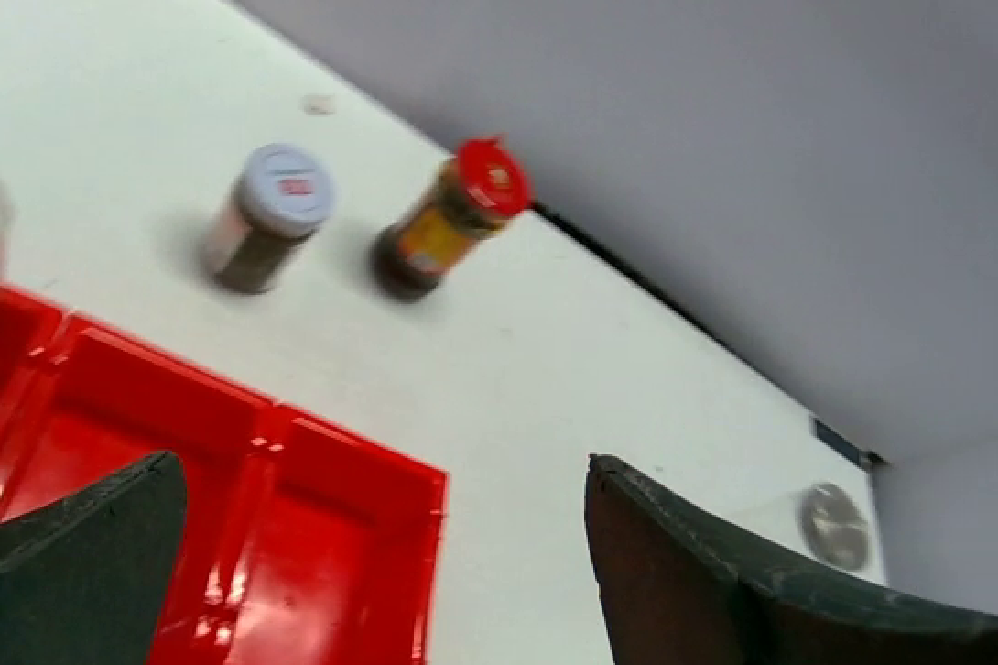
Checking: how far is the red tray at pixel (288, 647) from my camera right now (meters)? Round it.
about 0.44 meters
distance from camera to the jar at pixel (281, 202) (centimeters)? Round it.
about 45 centimeters
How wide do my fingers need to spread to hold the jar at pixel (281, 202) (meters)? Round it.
about 0.06 meters
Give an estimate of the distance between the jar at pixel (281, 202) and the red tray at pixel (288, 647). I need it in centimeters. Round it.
about 28 centimeters
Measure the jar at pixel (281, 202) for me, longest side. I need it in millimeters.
about 108 millimeters
